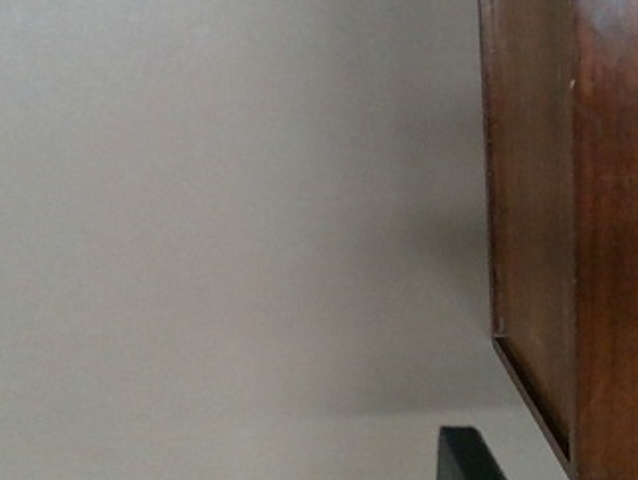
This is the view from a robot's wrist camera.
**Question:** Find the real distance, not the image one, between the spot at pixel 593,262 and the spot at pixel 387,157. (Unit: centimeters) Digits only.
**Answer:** 22.9

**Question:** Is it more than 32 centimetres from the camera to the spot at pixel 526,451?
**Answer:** yes

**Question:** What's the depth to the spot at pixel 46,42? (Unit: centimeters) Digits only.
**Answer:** 58.7

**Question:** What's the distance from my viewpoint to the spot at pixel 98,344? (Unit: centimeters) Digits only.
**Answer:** 65.5

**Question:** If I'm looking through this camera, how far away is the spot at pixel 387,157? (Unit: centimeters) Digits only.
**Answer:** 61.5

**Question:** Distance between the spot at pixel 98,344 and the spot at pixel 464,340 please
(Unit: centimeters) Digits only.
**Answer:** 30.9

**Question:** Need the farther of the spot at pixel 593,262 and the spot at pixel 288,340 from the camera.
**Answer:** spot at pixel 288,340

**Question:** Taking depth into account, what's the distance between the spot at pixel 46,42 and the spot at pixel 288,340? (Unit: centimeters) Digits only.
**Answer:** 31.4

